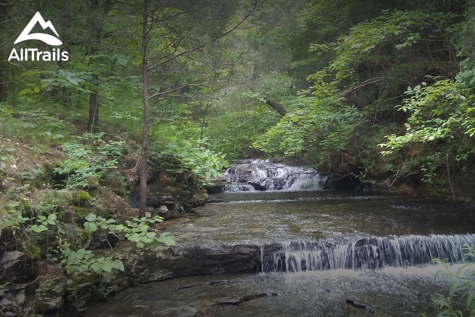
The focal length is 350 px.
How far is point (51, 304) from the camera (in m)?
4.566
